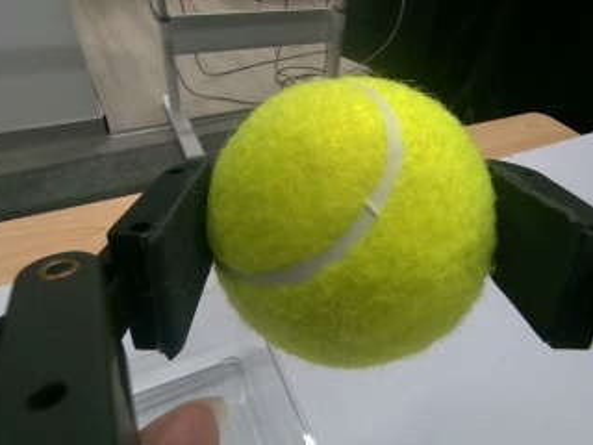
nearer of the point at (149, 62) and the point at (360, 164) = point at (360, 164)
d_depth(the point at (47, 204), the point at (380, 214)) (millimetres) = 1239
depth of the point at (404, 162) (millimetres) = 79
